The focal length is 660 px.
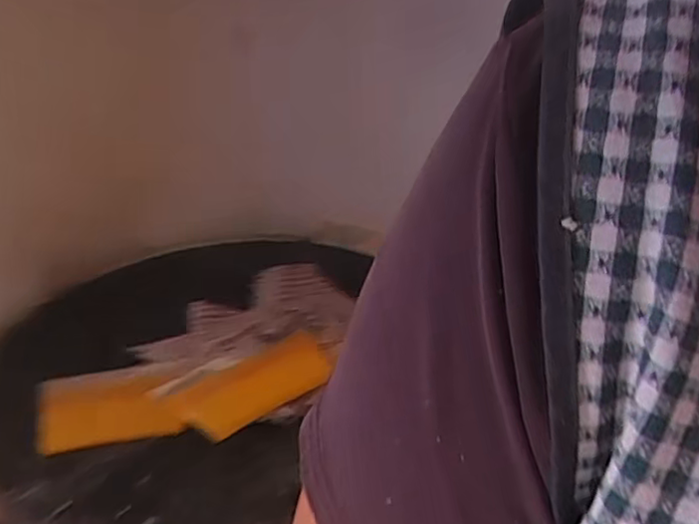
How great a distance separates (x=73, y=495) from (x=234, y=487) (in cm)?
16.9

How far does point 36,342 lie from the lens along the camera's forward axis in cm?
81.2

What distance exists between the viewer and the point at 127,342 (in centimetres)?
89.7

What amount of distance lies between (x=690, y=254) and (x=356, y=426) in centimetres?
12.5

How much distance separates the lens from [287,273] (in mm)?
952

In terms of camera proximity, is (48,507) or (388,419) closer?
(388,419)

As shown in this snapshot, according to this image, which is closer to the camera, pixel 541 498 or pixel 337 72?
pixel 541 498

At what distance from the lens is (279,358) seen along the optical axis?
80.8cm

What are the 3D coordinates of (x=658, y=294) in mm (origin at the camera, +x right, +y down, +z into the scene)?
(73, 8, 157)

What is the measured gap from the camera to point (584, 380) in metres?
0.169

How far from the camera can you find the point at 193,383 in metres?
0.793

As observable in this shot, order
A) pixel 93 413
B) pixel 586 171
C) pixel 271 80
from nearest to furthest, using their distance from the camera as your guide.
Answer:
pixel 586 171 < pixel 271 80 < pixel 93 413

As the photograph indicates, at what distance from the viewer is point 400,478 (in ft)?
0.686

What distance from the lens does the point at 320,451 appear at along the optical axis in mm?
251

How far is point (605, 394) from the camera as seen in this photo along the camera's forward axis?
169mm

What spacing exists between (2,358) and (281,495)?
38.7 centimetres

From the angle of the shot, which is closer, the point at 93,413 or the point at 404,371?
the point at 404,371

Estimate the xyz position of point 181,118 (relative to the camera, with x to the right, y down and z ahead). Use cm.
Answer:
(-11.9, -10.2, 47.0)

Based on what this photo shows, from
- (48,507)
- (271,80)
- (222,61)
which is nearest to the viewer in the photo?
(222,61)

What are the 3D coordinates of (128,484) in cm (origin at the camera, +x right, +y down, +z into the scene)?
(-23.0, 23.2, 69.1)

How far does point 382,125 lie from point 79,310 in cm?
50.5

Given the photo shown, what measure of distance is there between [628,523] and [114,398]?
0.717 meters

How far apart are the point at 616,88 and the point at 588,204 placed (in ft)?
0.100
